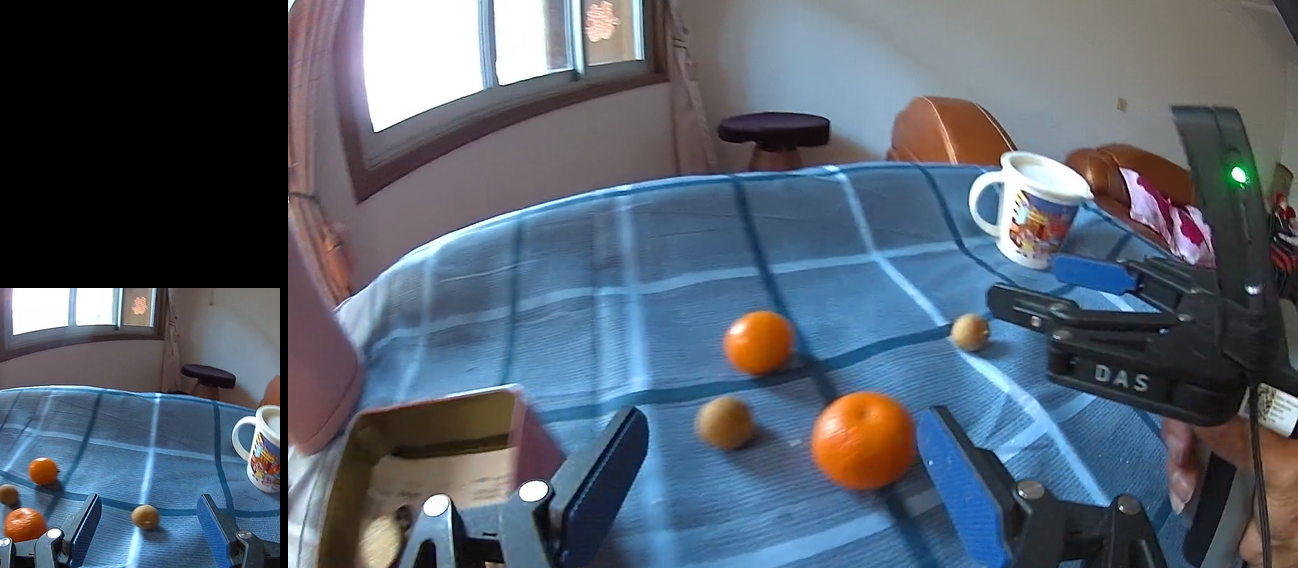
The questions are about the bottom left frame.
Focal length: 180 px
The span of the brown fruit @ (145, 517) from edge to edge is 2.7 centimeters.
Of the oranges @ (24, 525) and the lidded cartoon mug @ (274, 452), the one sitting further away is the lidded cartoon mug.
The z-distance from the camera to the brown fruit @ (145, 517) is 16.6 centimeters.
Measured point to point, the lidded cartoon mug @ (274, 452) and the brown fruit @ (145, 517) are 16.3 centimeters apart.
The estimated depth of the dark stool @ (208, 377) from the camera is 167.3 centimeters.
